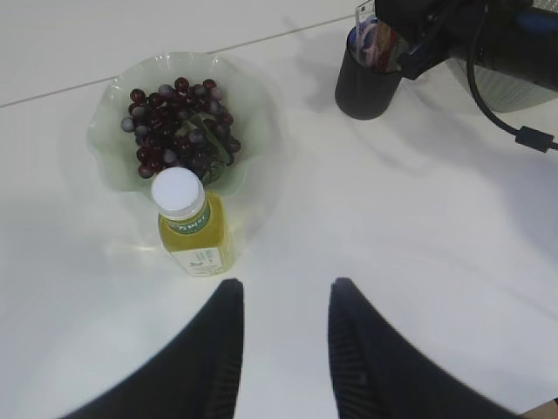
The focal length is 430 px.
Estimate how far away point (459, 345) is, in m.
0.493
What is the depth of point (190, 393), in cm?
6.8
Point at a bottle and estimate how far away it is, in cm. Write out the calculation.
Position in the image: (194, 233)
Endpoints: (159, 229), (223, 213)
Size in pixels = √((223 - 159)² + (229 - 213)²) = 66 px
True size ≈ 6.0 cm
Depth = focal length × true size / size in pixels = 430 × 6.0 / 66 = 39.1 cm
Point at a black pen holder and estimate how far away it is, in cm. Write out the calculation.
Position in the image: (364, 92)
Endpoints: (341, 68), (388, 104)
Size in pixels = √((388 - 341)² + (104 - 68)²) = 59 px
True size ≈ 8.1 cm
Depth = focal length × true size / size in pixels = 430 × 8.1 / 59 = 59.0 cm
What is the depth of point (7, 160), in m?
0.569
